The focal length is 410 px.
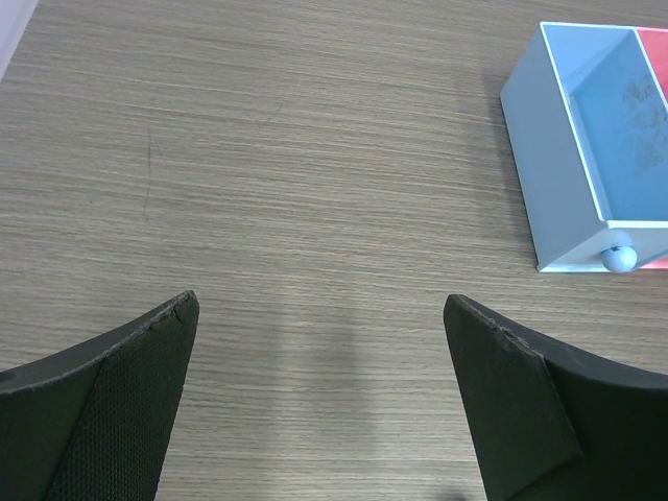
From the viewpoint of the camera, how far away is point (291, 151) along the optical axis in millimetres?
304

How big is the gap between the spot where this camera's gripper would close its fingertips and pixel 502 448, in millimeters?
72

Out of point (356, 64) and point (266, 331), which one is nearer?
point (266, 331)

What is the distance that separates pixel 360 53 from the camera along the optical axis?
352 millimetres

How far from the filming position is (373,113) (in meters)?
0.329

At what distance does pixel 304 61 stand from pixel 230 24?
71mm

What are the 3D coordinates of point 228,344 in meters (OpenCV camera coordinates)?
(-0.064, 0.055, 0.245)

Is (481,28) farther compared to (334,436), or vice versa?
(481,28)

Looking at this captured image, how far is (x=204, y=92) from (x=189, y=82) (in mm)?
14

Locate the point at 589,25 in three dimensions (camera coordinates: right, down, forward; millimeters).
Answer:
(184, -164, 293)

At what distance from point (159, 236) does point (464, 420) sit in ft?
0.734

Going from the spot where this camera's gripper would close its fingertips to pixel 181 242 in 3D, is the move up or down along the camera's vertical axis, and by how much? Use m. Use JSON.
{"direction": "up", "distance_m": 0.025}

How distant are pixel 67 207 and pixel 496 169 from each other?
310 millimetres

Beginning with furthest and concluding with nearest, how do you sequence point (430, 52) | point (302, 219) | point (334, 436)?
point (430, 52) > point (302, 219) > point (334, 436)

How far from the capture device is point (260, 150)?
300mm

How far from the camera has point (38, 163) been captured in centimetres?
27.1

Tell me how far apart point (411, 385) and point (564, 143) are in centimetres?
18.4

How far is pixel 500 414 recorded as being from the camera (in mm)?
105

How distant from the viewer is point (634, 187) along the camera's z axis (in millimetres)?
295

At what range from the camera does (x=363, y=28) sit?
0.364m

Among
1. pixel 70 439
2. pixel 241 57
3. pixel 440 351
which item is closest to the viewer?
pixel 70 439

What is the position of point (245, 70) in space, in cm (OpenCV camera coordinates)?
(-7.1, -14.6, 32.7)

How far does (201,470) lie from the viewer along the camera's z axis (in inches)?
8.58

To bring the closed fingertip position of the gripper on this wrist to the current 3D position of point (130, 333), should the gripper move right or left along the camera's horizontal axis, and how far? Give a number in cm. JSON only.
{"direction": "left", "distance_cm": 4.9}

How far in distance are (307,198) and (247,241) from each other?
0.172 feet

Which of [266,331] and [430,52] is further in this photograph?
[430,52]

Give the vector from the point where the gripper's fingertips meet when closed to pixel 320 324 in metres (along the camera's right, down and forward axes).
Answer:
(-0.005, 0.027, 0.108)
